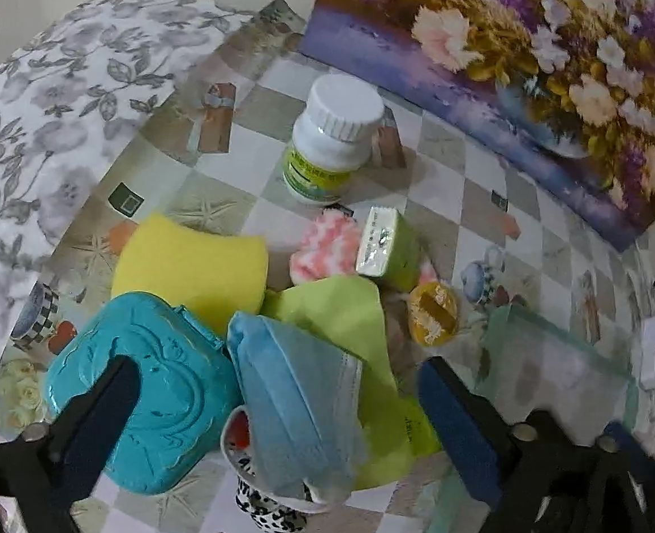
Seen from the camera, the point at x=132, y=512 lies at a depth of 16cm.
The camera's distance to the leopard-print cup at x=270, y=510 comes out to 15cm.
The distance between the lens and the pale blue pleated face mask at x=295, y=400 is 13cm.
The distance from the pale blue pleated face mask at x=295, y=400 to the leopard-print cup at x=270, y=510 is 8cm.
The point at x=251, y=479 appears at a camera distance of 13cm.
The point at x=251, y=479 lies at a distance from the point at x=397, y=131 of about 35cm.
